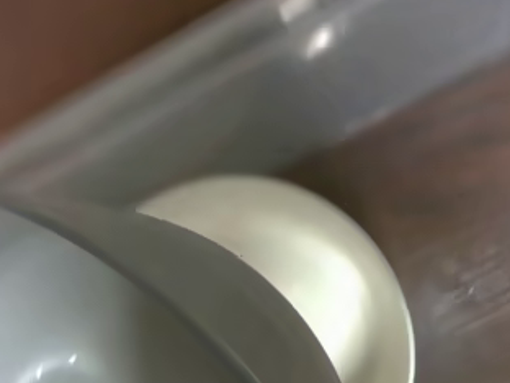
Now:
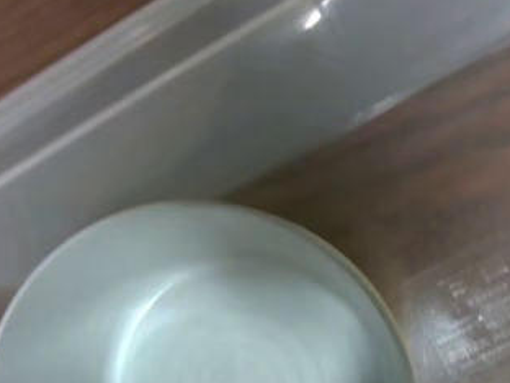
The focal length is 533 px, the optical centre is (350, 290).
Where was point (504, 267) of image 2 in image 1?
[491, 249]
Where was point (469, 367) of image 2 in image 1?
[461, 331]
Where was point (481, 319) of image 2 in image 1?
[472, 292]
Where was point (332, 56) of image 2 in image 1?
[350, 66]
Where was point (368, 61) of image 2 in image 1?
[380, 71]
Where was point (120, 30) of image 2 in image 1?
[168, 38]
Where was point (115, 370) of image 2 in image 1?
hidden
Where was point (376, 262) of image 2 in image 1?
[382, 242]
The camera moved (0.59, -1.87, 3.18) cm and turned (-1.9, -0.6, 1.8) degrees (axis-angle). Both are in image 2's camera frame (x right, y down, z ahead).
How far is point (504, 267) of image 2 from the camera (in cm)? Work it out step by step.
Match in image 1: (491, 249)
Lens distortion: small
Without the rotation = (491, 249) rotated by (1.9, 0.6, -1.8) degrees = (496, 226)
Disparity in y = 226 - 267 = -41 px
Pixels from centre = 226 - 290 = -64 px
Depth = (focal length * move down - pixels from centre * move ahead) / disparity = (533 * (-1.87) - (-64) * 3.18) / (-41) = (-996.71 - (-203.52)) / (-41) = -793.19 / (-41) = 19.3 cm
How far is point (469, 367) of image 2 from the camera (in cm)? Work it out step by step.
Match in image 1: (461, 331)
Lens distortion: small
Without the rotation = (461, 331) rotated by (1.9, 0.6, -1.8) degrees = (468, 310)
Disparity in y = 310 - 367 = -57 px
Pixels from centre = 310 - 290 = 20 px
Depth = (focal length * move down - pixels from centre * move ahead) / disparity = (533 * (-1.87) - 20 * 3.18) / (-57) = (-996.71 - 63.6) / (-57) = -1060.31 / (-57) = 18.6 cm
